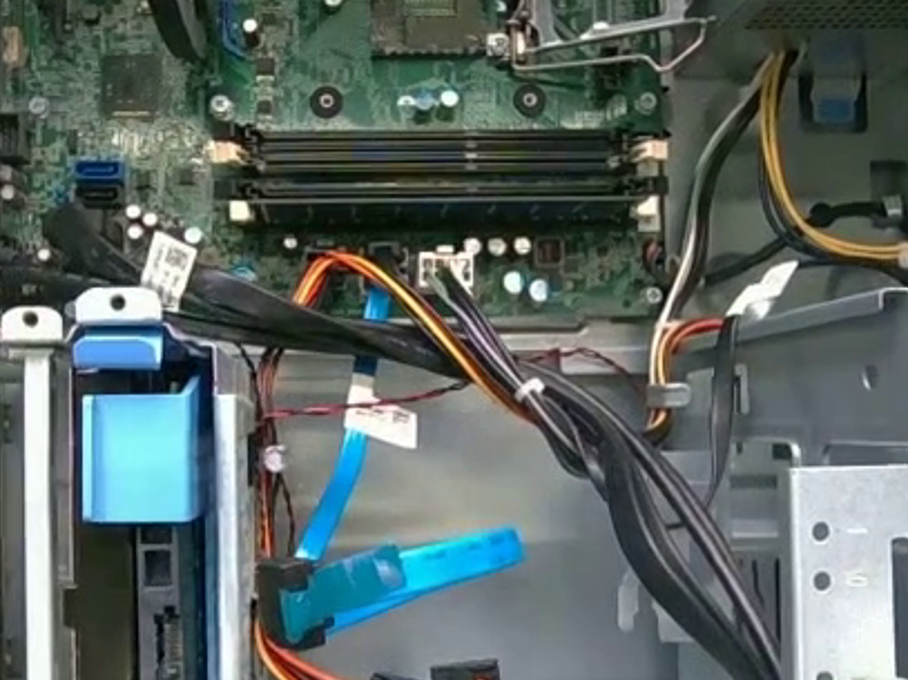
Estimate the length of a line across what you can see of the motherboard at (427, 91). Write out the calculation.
Physical span ≈ 24.2 cm
Edges: (1, 91), (661, 91)
Span in the image = 661 - 1 = 660 px
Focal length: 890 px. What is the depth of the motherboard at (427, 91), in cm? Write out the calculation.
Distance from the camera = focal length * physical span / span in the image = 890 * 24.2 / 660 = 32.6 cm
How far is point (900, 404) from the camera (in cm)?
19.4
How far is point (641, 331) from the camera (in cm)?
33.2
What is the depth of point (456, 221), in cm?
31.2
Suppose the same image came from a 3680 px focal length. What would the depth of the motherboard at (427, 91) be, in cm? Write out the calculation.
Distance from the camera = focal length * physical span / span in the image = 3680 * 24.2 / 660 = 134.9 cm
